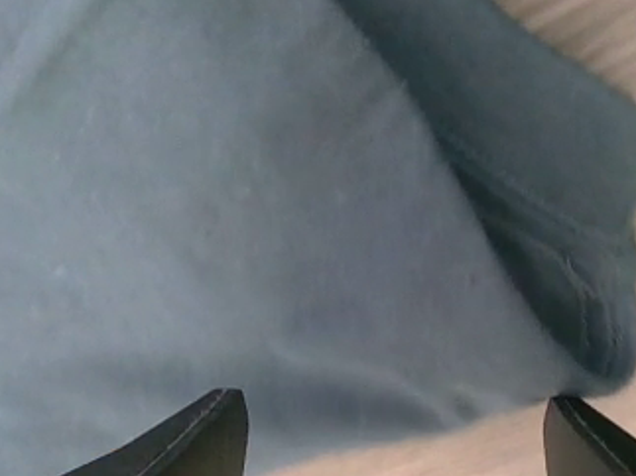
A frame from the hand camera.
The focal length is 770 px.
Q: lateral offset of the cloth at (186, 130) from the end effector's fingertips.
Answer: 4.1 centimeters to the left
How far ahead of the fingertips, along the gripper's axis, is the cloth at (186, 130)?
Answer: roughly 4.7 centimeters
